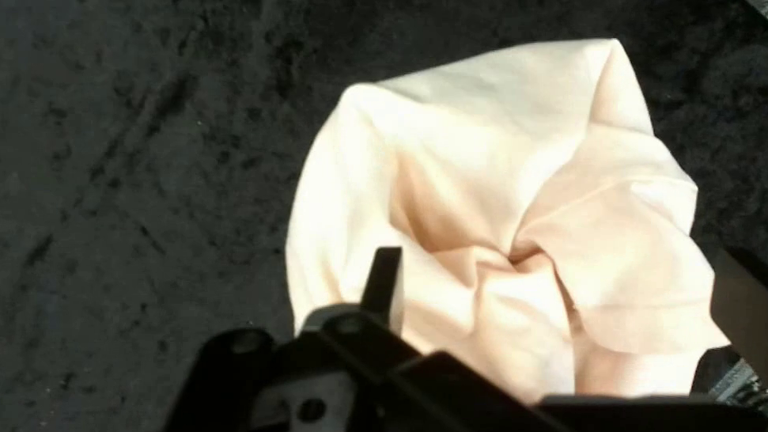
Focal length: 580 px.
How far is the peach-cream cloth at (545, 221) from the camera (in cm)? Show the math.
Actual size ≈ 16.6 cm
Opposite edges: (287, 238), (693, 212)
Apparent size = √((693 − 287)² + (238 − 212)²) = 407 px
Depth = focal length × actual size / apparent size = 580 × 16.6 / 407 = 23.7 cm
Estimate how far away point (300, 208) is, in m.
0.24
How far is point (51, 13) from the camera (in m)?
0.27
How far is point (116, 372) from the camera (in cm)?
29.8
